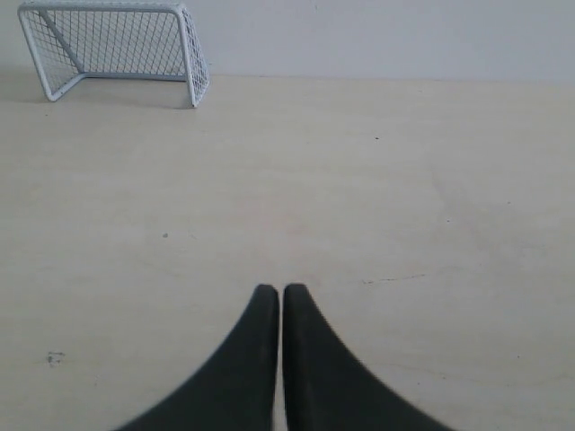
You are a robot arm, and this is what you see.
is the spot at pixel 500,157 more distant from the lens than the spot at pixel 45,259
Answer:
yes
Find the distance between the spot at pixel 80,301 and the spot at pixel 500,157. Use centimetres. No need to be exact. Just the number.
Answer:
44
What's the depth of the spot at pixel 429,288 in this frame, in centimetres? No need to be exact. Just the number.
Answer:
34
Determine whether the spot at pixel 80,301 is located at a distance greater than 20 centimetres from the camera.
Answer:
yes
